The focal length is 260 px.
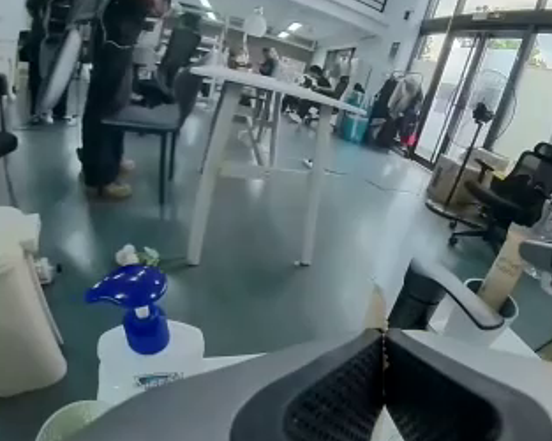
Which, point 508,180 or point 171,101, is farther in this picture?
point 171,101

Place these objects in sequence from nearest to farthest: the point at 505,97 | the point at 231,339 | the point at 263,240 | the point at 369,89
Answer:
the point at 231,339
the point at 263,240
the point at 505,97
the point at 369,89

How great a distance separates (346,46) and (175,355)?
7.31m

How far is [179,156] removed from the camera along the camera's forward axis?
212.5 centimetres

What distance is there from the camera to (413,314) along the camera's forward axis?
0.721ft

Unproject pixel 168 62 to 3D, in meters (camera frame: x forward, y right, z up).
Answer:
(2.175, -1.006, 1.308)

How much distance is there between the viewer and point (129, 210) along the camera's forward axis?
1361 millimetres

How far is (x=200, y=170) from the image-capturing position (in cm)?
197.5

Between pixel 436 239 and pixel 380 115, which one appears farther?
pixel 380 115

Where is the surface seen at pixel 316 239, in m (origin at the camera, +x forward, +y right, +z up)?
(1.448, 0.214, -0.102)

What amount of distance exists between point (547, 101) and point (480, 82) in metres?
1.03

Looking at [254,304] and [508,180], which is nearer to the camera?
[254,304]

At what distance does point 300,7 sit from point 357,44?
1768mm

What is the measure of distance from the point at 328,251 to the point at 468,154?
170.5 cm

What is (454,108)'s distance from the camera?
10.068 feet

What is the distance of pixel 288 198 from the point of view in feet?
6.05

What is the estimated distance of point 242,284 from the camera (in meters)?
1.08

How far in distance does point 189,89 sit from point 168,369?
1259mm

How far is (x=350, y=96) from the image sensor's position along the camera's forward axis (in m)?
4.45

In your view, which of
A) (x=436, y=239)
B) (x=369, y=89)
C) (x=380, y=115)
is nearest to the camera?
(x=436, y=239)

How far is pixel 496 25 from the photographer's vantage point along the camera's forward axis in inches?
85.82

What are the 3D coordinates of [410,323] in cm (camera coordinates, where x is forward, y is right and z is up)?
(22.4, 12.1, -10.3)

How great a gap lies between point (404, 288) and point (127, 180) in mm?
1752
